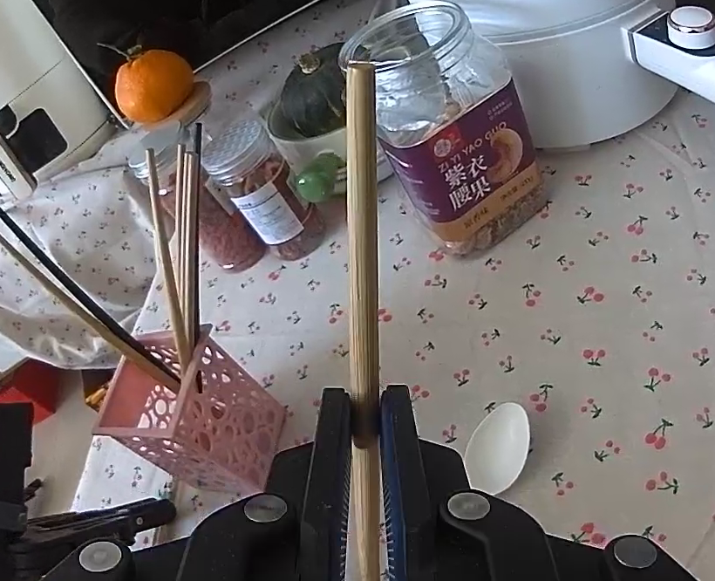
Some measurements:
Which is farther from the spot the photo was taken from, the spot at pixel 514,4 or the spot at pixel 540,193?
the spot at pixel 540,193

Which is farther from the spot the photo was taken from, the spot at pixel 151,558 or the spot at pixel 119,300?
the spot at pixel 119,300

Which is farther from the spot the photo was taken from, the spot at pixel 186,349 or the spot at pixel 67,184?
the spot at pixel 67,184

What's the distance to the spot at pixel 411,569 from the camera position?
around 6.9 centimeters

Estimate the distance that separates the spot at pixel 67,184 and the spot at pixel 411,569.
around 72.5 centimeters

